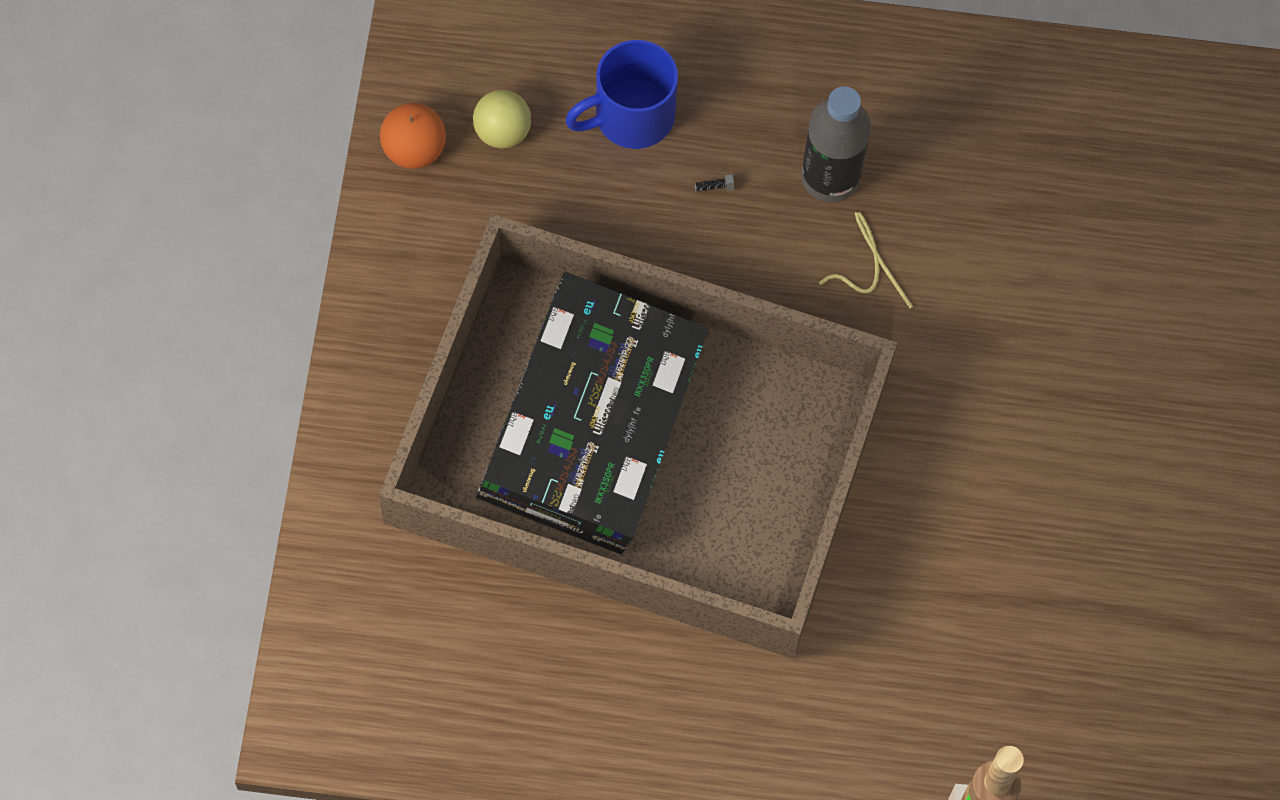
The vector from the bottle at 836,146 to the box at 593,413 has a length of 0.34 metres.
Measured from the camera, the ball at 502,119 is 2.78 metres away.
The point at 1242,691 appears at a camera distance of 2.64 metres.
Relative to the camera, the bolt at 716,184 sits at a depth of 2.81 metres.
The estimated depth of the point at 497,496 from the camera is 2.64 metres.
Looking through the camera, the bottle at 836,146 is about 2.72 metres away.
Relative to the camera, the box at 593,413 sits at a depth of 2.65 metres.
